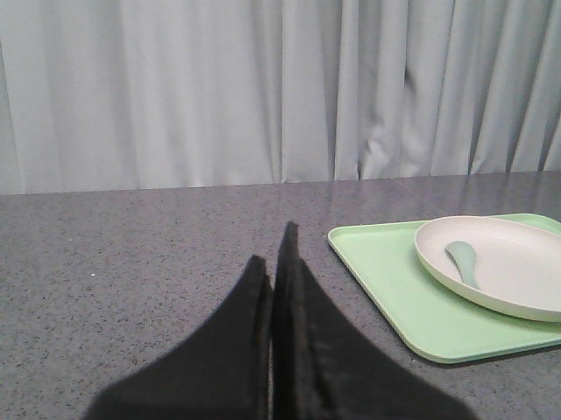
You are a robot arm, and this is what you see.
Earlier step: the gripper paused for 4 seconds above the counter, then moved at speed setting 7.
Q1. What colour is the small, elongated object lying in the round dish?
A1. It is a pale grey-green.

Q2. Along the viewing direction, how far away is the tray near x=387, y=280? [inches] Number only.
A2. 20.0

Q3. What's the camera's distance to pixel x=470, y=376? [inches] Number only.
A3. 14.8

Q4. Which is at less depth: pixel x=511, y=298 or pixel x=406, y=164?
A4. pixel x=511, y=298

Q5. At what distance from the camera does pixel x=394, y=304 appear? [inches] Number only.
A5. 18.3

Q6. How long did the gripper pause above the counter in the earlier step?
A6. It paused for 4 seconds.

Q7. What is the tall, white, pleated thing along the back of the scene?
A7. A curtain

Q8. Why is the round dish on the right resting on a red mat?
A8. The flat piece under the round dish is green, not red.

